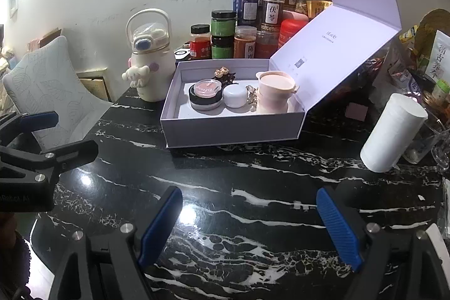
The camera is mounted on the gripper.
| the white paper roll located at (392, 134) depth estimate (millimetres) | 235 |
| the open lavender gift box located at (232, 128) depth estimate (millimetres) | 291 |
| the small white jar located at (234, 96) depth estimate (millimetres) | 359 |
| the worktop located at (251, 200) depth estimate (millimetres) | 243 |
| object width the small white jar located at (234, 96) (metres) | 0.051 |
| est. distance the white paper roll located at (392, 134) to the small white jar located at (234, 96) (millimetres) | 284 |
